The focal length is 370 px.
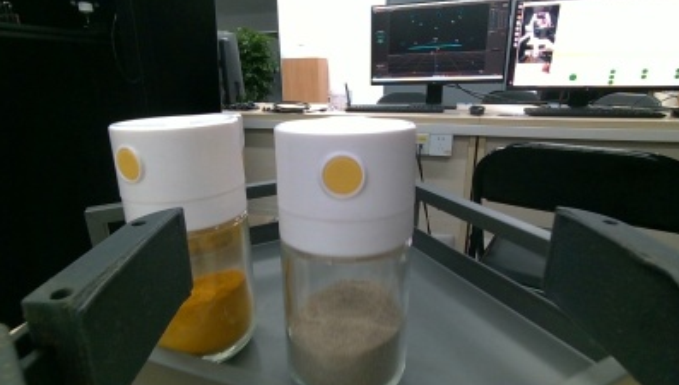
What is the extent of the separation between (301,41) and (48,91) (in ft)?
9.719

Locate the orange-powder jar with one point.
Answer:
[192,233]

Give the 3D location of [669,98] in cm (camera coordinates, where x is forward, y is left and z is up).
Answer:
(155.4, -136.0, 38.8)

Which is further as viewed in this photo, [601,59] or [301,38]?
[301,38]

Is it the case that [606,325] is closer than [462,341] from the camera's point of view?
Yes

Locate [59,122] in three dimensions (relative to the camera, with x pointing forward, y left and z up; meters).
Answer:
(1.269, 0.975, 0.244)

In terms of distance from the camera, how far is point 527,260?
41.12 inches

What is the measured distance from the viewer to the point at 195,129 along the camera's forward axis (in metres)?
0.179

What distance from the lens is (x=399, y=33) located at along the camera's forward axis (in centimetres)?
175.6

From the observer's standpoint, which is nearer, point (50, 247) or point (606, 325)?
point (606, 325)

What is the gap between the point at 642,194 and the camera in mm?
732

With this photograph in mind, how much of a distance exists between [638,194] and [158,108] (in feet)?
4.958

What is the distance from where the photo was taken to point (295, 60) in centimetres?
372.0

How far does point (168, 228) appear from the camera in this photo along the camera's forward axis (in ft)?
0.282

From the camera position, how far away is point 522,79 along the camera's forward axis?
1.605 m

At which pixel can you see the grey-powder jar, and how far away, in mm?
(344,255), 158 mm

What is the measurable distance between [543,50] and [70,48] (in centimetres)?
180.1

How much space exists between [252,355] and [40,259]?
1.403 m

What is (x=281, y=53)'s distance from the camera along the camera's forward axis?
13.039ft
